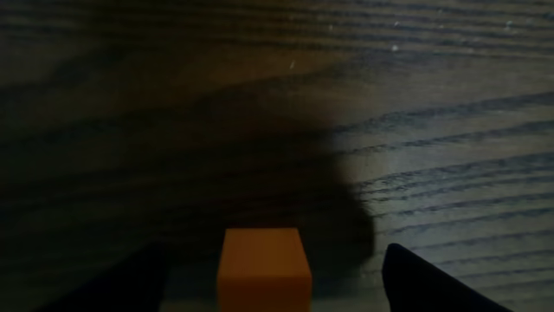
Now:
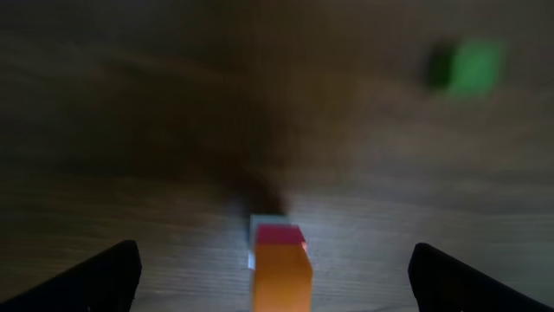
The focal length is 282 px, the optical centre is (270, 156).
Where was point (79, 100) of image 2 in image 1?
out of view
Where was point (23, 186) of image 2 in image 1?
out of view
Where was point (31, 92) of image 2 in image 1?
out of view
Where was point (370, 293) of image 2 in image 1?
out of view
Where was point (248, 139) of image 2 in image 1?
out of view
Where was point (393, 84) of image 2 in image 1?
out of view
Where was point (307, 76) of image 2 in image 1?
out of view
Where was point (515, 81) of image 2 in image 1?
out of view
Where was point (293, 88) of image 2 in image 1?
out of view
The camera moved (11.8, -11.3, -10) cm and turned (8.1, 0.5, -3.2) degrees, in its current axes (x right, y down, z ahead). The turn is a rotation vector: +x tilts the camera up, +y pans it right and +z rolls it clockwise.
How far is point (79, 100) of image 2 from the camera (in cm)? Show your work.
In image 1: out of view, so can't triangulate
Depth by eye ≈ 18.1 cm
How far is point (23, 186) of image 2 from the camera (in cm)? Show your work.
In image 1: out of view, so can't triangulate
Depth by eye ≈ 18.3 cm
